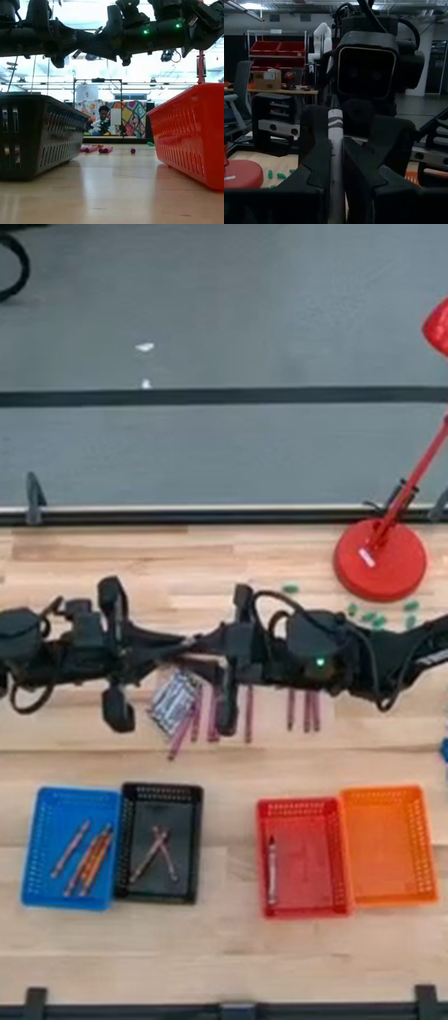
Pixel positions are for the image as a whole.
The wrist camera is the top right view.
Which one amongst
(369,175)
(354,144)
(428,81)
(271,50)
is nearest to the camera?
(369,175)

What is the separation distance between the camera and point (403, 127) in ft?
0.481

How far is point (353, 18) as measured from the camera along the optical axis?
8.35 inches

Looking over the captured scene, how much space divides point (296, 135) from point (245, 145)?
0.527 m

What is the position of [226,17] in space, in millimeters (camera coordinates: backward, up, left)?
(-4522, 2208, 2557)

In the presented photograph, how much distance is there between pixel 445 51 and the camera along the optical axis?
5256mm

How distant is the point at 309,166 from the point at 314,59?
8.253ft

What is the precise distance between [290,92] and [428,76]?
402.8 cm

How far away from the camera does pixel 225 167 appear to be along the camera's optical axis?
1.541 feet

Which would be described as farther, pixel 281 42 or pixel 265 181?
pixel 281 42

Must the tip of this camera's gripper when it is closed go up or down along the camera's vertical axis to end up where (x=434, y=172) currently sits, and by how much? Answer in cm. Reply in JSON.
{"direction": "down", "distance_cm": 3.3}

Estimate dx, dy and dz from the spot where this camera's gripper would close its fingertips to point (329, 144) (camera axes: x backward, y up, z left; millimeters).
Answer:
(13, 5, 5)

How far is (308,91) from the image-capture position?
2652mm

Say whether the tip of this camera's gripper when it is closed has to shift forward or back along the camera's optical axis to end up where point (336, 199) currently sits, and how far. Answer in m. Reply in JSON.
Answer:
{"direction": "back", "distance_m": 0.021}

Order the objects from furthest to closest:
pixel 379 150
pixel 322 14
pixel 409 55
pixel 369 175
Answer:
pixel 322 14
pixel 409 55
pixel 379 150
pixel 369 175

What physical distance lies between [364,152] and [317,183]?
33 millimetres

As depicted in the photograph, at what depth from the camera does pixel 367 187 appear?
0.066m

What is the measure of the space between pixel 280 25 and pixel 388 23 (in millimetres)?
5134

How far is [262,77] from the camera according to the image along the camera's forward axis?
2569 millimetres

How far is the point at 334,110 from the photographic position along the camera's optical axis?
0.116 metres

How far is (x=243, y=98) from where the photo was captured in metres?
2.041

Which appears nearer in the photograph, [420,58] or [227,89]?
[420,58]

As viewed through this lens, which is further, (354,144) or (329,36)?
(329,36)

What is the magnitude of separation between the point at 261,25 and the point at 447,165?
5.323 m

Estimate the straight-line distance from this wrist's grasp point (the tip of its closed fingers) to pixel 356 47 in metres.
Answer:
0.089

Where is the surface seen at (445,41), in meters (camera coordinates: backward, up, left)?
(-5.222, 1.762, -2.729)

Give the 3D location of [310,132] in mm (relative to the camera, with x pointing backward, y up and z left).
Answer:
(-159, -16, 21)
